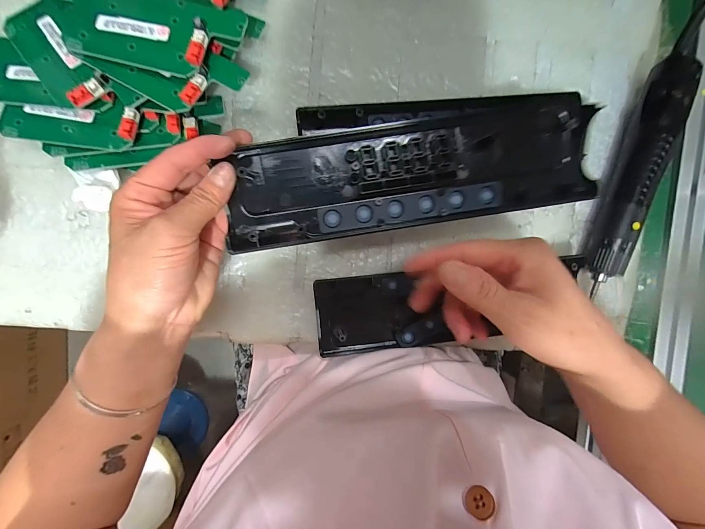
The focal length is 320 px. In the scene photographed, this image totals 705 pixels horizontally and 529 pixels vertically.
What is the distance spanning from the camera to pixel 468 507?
128 mm

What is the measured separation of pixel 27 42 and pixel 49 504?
0.315m

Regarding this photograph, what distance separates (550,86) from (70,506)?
495 millimetres

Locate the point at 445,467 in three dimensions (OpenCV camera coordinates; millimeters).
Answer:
(41, 90, 142)

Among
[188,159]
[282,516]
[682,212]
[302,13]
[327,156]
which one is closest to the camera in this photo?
[282,516]

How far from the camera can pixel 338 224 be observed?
0.224 m

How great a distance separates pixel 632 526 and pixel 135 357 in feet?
0.829

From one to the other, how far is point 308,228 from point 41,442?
21.3 cm

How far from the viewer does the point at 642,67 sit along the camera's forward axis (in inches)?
12.17

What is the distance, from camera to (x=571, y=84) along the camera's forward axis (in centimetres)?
29.9

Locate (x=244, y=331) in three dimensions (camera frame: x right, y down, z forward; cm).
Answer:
(-9.4, 5.8, 28.1)

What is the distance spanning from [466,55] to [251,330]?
0.313m

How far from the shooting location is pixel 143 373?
0.198m

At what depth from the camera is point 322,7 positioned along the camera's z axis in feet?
0.894

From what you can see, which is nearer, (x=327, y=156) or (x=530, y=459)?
(x=530, y=459)

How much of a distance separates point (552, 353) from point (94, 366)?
26.7 cm

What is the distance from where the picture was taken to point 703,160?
33.3 centimetres

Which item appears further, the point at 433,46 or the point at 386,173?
the point at 433,46

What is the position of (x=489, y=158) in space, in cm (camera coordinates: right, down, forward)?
(9.5, -7.3, 22.2)

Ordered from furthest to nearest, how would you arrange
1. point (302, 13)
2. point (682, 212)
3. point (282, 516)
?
point (682, 212)
point (302, 13)
point (282, 516)

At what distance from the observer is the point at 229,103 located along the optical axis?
267mm

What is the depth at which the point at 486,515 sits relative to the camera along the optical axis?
12.5cm

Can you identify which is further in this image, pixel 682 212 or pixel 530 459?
pixel 682 212
